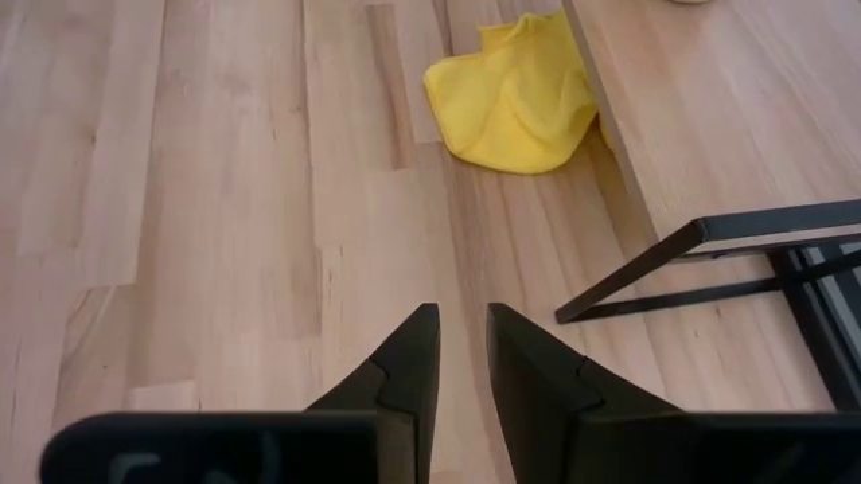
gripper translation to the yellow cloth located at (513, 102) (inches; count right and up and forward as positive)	2.7, 1.4, 13.2
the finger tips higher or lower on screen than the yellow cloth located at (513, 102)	lower
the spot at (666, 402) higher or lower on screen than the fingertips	lower
